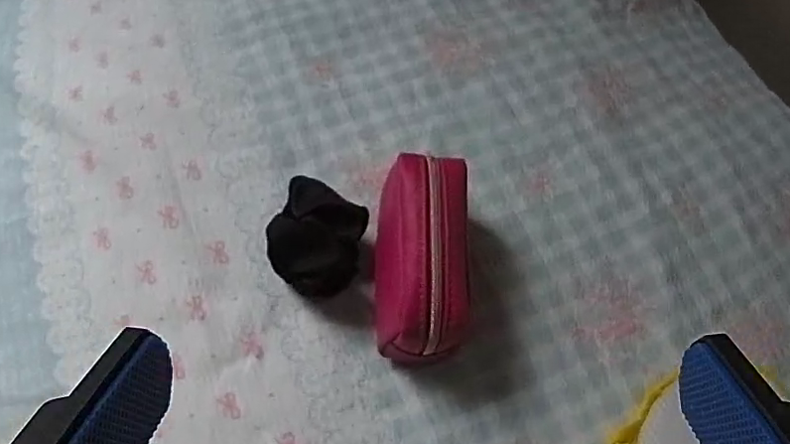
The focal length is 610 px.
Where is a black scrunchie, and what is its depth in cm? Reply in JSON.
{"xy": [315, 238], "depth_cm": 31.7}
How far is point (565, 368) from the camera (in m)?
0.324
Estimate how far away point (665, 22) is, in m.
0.461
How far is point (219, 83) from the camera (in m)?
0.413
